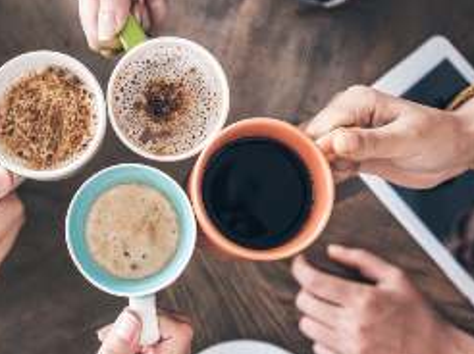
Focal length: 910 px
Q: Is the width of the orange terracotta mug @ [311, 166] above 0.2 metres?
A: No.
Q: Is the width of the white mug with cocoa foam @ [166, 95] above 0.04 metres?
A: Yes.
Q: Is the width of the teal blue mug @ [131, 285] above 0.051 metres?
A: Yes.
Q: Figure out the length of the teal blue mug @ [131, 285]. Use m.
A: It's about 0.122 metres long.
